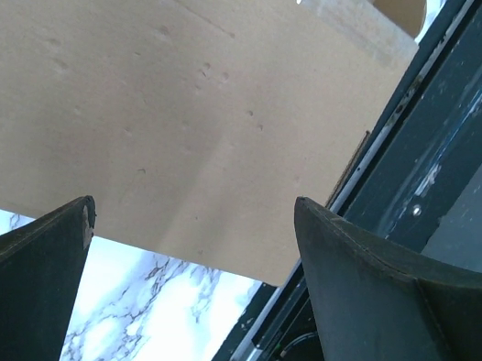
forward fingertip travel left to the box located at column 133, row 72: 6.1 centimetres
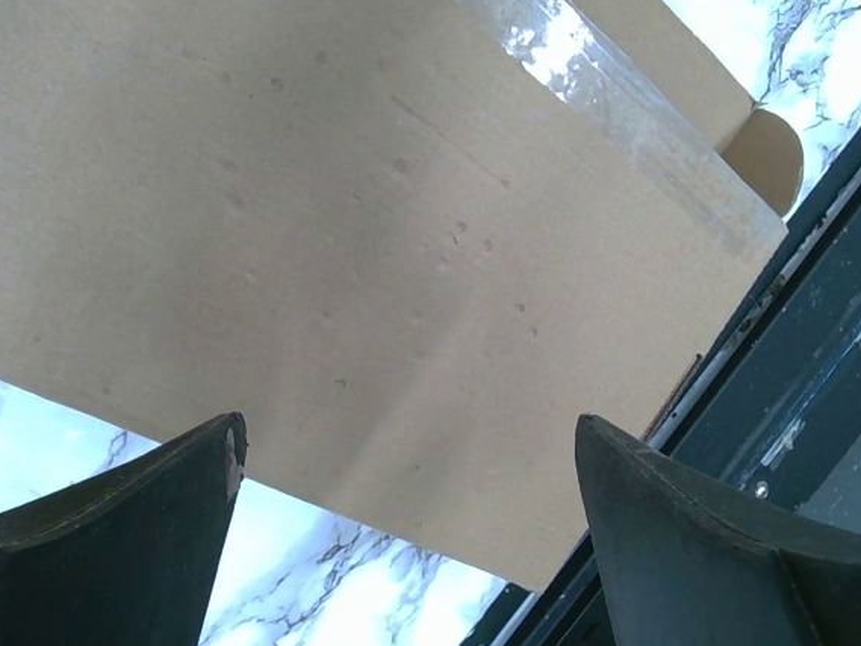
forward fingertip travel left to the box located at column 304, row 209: 6.3 centimetres
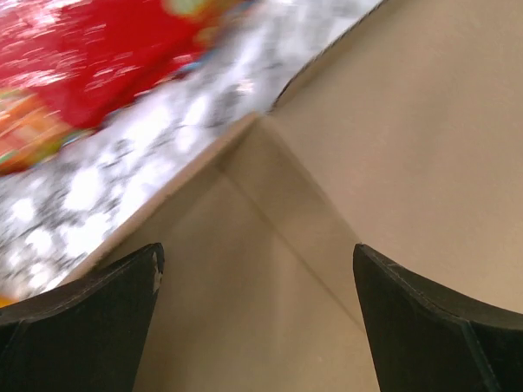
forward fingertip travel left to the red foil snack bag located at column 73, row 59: 7.3 centimetres
